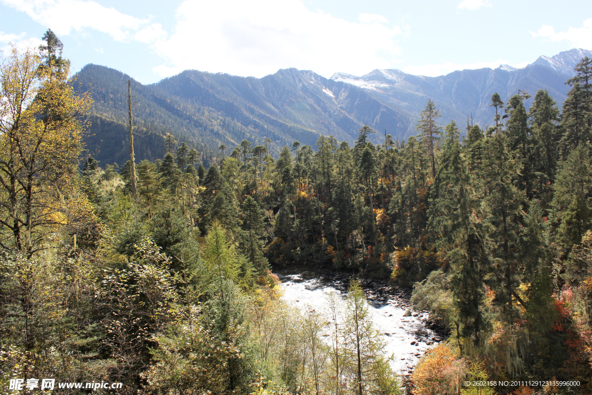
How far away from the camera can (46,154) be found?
431 inches

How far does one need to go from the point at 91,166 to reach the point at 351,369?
60.4 metres

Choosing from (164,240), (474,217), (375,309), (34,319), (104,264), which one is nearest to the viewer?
(34,319)

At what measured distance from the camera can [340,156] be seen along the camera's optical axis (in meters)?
54.4

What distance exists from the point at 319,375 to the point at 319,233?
4087 cm

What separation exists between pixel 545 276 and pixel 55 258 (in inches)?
1103

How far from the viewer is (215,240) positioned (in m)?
24.3

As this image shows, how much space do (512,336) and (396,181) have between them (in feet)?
141

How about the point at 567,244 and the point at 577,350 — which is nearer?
the point at 577,350

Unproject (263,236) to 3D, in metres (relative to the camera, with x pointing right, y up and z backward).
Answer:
(-5.62, -6.67, -48.12)

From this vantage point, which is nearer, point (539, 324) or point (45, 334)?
point (45, 334)

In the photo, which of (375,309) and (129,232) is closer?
(129,232)

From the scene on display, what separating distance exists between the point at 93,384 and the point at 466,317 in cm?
2201

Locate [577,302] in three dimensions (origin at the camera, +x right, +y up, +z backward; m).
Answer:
(19.02, -7.12, -18.91)

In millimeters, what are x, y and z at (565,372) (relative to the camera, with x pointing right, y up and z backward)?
(16432, -10673, -17031)

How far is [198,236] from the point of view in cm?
3691

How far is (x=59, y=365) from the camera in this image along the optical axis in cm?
902

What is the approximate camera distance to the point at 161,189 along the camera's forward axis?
116 feet

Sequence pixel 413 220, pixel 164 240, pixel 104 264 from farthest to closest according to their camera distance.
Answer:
pixel 413 220 → pixel 164 240 → pixel 104 264

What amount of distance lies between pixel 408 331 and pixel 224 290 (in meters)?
21.9

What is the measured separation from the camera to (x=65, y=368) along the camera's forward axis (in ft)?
29.6

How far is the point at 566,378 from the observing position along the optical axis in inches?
663

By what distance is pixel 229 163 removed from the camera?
2628 inches
